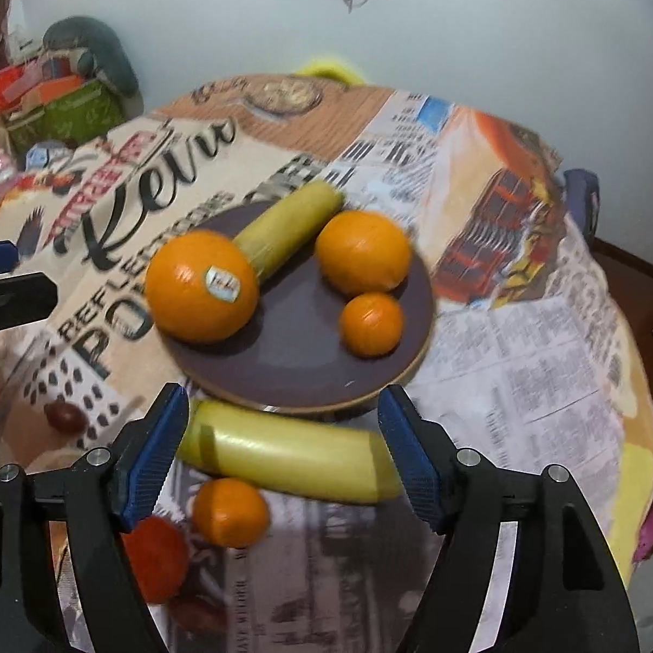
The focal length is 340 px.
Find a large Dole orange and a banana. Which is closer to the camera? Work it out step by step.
Large Dole orange: at (202, 292), depth: about 17.0 cm
Banana: at (280, 454), depth: about 14.0 cm
Depths: 14.0 < 17.0
Closer to the camera: banana
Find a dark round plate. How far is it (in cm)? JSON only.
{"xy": [286, 363], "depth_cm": 19.9}
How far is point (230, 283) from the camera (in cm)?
17.7
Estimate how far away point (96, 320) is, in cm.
22.5
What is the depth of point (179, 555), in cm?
10.8
